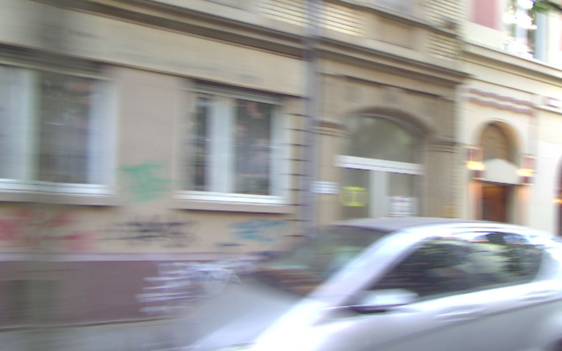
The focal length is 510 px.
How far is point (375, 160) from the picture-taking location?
9.54 m

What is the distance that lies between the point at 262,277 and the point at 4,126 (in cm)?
477

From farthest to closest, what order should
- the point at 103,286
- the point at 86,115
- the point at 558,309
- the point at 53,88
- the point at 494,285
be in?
the point at 86,115 → the point at 103,286 → the point at 558,309 → the point at 494,285 → the point at 53,88

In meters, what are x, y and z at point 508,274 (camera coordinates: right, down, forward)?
(1.83, 0.76, 3.93)

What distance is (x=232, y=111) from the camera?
341 inches

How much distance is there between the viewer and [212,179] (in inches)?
317

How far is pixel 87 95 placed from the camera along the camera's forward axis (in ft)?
25.3

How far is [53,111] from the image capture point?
137 inches

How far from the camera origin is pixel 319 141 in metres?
8.57

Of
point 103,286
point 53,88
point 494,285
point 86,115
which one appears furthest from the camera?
point 86,115

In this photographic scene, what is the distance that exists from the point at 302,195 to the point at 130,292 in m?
3.02

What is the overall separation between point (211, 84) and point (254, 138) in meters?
1.17

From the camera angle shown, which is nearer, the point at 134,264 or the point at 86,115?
the point at 134,264

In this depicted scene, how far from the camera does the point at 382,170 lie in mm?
11647

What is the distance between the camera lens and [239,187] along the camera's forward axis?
8.25 m

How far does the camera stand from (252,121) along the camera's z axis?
349 inches

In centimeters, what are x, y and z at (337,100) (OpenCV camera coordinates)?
(99, -122, 883)

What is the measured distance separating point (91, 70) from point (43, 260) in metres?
4.90

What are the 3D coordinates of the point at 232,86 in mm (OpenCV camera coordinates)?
(-753, -1336, 8344)

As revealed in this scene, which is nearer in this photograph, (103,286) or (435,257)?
(435,257)

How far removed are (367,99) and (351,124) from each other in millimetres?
3675

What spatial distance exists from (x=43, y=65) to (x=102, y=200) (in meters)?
3.99

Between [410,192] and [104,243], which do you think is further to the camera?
[410,192]
